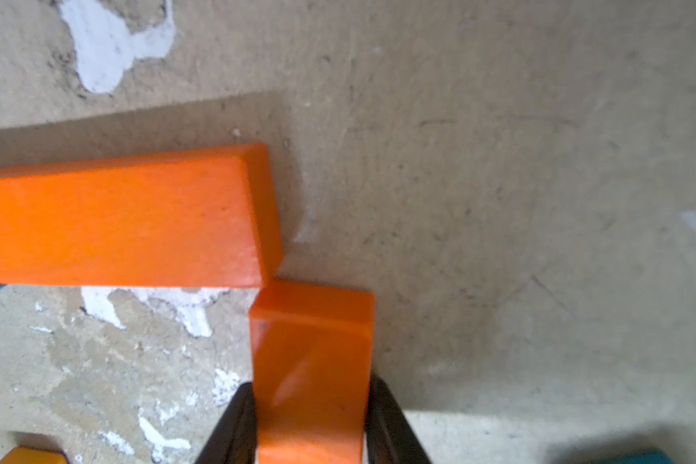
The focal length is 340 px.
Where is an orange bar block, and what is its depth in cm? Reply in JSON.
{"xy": [310, 324], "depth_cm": 7.6}
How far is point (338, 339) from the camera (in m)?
0.07
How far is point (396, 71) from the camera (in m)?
0.07
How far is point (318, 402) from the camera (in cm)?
8.2
